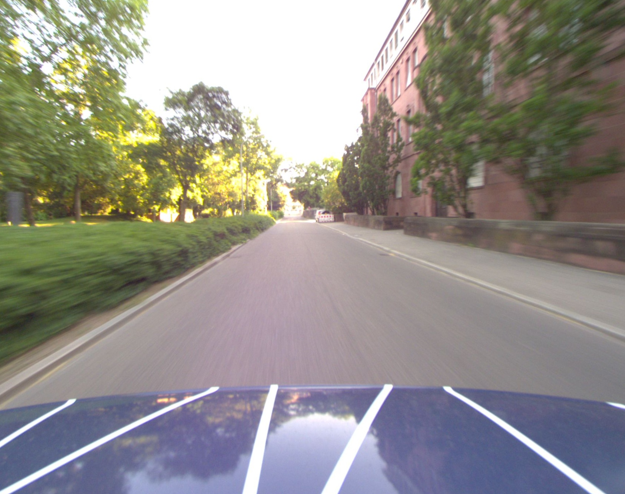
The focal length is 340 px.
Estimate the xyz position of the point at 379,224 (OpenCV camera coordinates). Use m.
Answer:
(4.81, -1.77, 25.89)

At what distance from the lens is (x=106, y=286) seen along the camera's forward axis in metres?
5.24

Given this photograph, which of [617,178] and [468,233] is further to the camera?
[468,233]

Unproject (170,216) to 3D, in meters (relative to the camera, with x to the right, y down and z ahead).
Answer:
(-25.83, -5.40, 58.11)

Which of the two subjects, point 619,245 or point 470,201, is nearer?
point 619,245

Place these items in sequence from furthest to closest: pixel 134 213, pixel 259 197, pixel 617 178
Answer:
1. pixel 259 197
2. pixel 134 213
3. pixel 617 178

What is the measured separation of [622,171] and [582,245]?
2413 millimetres

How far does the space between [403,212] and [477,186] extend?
11048 millimetres

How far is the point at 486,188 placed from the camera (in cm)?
1734

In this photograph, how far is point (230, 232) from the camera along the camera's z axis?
18376 mm

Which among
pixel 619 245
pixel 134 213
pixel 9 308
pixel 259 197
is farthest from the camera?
pixel 259 197

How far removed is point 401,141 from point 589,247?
20862 mm

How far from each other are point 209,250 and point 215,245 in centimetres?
135

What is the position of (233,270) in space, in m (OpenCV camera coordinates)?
(-2.51, 0.72, 10.35)

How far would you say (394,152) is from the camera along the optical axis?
2773 cm

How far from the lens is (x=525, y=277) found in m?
8.39

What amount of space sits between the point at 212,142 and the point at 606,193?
579 inches

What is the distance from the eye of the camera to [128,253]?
6.18 metres

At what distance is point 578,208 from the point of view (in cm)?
1221

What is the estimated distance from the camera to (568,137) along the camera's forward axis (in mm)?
8453

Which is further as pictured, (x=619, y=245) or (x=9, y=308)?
(x=619, y=245)

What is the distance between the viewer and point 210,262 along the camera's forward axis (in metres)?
11.6

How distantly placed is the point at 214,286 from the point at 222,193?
149ft
